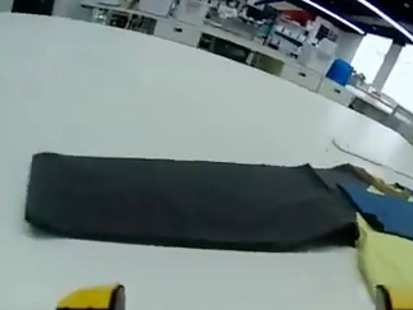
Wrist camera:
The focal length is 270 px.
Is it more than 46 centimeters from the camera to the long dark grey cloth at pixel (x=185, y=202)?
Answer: no
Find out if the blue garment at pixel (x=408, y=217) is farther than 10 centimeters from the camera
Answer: yes
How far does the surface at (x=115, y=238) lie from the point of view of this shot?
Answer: 17.0 centimeters
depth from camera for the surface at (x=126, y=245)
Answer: 17.0 centimeters
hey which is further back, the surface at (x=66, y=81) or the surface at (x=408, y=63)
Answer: the surface at (x=408, y=63)
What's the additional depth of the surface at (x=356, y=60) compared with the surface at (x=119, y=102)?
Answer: 570.7 centimeters
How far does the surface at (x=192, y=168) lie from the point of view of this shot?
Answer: 26.6 centimeters
